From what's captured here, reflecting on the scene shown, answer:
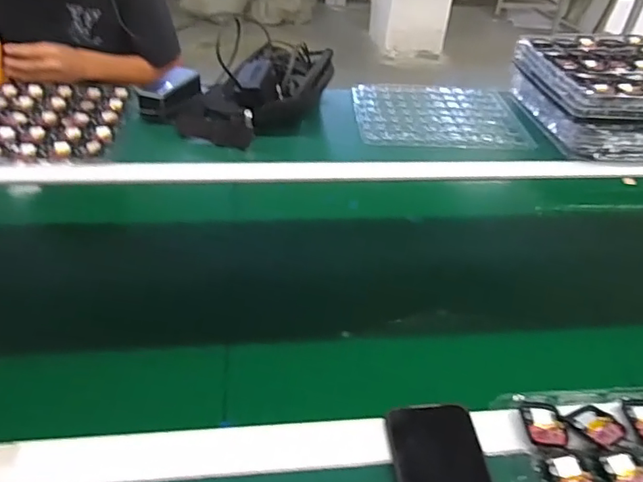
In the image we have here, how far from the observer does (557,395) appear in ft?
1.598

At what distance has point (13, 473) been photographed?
1.374ft

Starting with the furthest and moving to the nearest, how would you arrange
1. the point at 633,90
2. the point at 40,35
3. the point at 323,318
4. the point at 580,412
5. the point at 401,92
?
1. the point at 323,318
2. the point at 40,35
3. the point at 401,92
4. the point at 633,90
5. the point at 580,412

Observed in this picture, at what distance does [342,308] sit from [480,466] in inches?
39.09

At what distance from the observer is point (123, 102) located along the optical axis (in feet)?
3.019

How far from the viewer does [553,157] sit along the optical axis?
0.909 meters

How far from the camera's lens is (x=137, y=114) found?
0.877m

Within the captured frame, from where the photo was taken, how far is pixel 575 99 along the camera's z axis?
2.722 ft

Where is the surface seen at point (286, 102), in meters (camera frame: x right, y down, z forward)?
(-0.059, -0.234, 0.870)

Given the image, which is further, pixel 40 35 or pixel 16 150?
pixel 40 35

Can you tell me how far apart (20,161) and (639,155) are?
0.987 metres

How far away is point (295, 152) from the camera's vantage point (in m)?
0.918

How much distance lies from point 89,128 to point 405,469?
71.3cm

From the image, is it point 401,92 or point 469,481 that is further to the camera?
point 401,92

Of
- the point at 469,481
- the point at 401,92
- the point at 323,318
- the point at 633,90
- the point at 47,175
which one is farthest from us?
the point at 323,318

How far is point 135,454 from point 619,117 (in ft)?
2.707

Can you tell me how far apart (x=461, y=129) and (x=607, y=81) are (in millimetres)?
240

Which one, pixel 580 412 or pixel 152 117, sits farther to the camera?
pixel 152 117

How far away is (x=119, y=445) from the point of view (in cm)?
44.5

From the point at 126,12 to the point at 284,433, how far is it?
98.2cm

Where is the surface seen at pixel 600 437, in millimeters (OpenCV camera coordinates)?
(244, 172, 449)

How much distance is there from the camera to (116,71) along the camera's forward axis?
1.115m

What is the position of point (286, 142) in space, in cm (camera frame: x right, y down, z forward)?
(-6.0, -17.3, 90.1)
